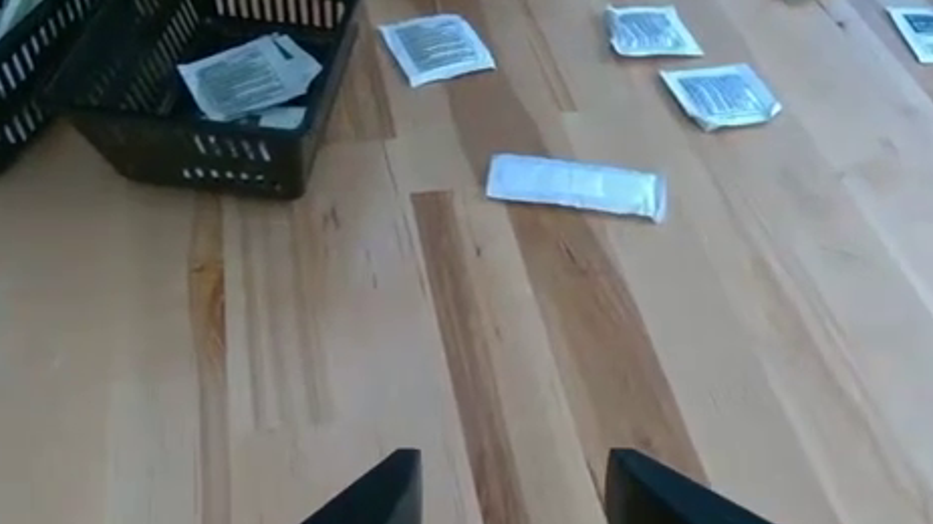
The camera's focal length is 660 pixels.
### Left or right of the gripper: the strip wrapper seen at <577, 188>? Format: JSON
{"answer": "right"}

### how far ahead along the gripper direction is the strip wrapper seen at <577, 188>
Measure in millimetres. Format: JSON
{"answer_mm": 237}

